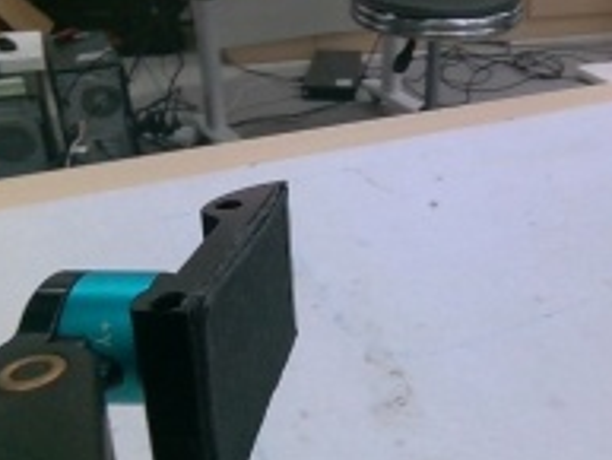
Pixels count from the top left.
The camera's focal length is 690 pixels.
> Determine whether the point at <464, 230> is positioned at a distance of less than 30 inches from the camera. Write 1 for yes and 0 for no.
1
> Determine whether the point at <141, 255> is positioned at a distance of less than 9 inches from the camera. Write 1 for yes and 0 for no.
0
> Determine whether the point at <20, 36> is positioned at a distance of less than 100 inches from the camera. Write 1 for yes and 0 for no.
1
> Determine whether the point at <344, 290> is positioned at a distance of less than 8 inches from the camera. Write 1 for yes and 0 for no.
0
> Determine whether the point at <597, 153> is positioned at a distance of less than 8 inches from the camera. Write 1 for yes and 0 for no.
0
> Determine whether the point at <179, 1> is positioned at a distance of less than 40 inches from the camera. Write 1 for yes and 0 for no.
0
